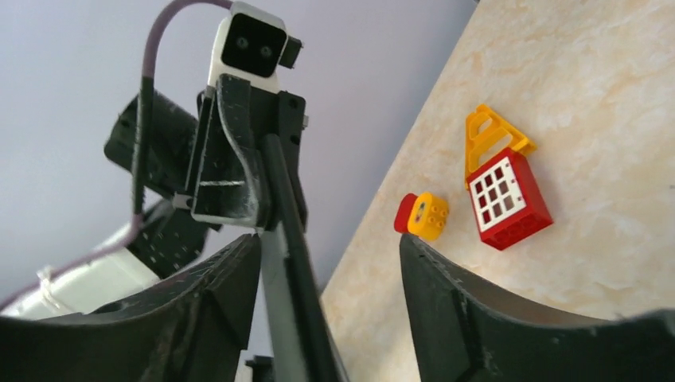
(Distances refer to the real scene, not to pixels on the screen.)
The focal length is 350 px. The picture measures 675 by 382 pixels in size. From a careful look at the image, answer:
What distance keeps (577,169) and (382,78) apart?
1.479ft

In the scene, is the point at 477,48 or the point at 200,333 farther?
the point at 477,48

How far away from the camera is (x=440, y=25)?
709mm

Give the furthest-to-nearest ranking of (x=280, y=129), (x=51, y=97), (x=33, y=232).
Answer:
(x=33, y=232) → (x=51, y=97) → (x=280, y=129)

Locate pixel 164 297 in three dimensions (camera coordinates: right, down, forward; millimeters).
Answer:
(-40, 24, 80)

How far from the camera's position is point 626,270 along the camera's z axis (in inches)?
10.48

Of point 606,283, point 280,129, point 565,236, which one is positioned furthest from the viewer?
point 565,236

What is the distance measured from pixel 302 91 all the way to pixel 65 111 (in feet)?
1.357

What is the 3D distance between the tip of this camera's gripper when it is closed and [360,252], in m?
0.520

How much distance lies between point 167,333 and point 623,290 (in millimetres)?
324

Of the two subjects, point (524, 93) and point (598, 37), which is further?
point (524, 93)

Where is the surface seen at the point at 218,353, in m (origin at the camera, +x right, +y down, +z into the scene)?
(-0.033, 0.045, 0.095)

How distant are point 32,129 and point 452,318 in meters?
0.752

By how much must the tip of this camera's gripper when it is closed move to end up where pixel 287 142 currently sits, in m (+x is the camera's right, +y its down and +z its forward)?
(-0.029, -0.053, 0.076)

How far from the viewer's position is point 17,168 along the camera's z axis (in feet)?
1.931

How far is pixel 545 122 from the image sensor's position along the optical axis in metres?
0.397

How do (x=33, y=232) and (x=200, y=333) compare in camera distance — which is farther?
(x=33, y=232)

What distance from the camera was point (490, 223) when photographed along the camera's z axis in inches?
14.29

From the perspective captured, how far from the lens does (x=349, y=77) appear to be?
691 millimetres

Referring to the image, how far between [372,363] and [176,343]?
47.8 centimetres

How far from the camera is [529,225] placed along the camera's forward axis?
1.121ft

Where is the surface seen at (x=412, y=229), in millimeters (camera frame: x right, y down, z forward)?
(105, 51, 485)

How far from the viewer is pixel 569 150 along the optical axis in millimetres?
354

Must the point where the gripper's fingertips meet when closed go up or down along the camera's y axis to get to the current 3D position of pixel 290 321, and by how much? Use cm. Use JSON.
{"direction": "down", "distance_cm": 2.8}

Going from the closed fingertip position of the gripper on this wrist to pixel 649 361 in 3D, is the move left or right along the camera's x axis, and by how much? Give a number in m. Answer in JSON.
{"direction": "right", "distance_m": 0.036}

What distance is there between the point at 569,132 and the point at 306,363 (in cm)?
37.6

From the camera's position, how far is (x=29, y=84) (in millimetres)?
562
